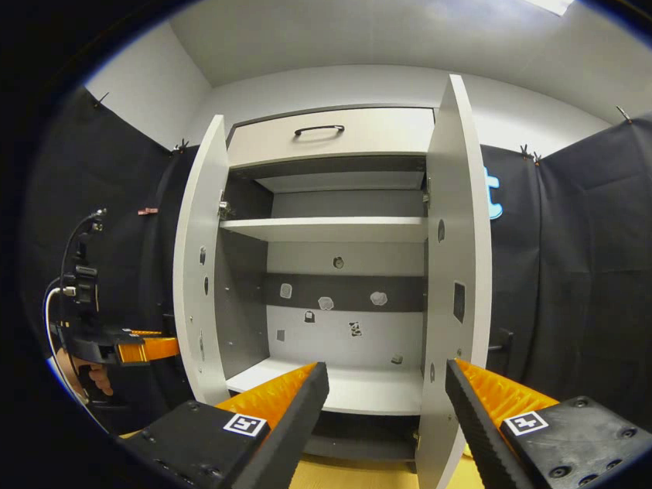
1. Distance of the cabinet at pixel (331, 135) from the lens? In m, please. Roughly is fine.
Estimated at 0.23 meters.
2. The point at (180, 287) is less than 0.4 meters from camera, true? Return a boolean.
True
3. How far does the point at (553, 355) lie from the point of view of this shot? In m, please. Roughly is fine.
Its depth is about 0.27 meters.
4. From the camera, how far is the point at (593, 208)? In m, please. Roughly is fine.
Roughly 0.24 meters.
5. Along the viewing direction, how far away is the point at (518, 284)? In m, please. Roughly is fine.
I'd say 0.37 meters.
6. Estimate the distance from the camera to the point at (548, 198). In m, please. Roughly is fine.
Close to 0.38 meters.
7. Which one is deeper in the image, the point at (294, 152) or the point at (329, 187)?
The point at (329, 187), I'd say.
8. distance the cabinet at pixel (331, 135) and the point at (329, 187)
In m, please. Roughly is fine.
I get 0.12 meters.
